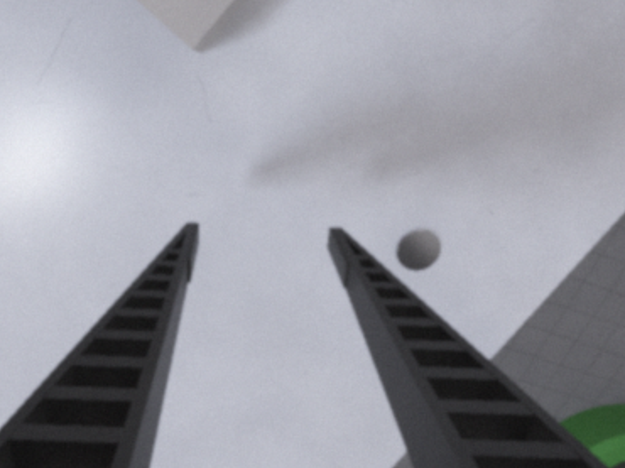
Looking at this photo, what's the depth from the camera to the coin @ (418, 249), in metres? 0.213
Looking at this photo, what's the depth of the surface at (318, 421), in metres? 0.249
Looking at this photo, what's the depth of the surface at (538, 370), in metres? 0.261
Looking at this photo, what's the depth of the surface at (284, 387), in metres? 0.235
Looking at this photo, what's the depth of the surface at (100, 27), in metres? 0.142
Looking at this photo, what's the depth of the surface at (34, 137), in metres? 0.154
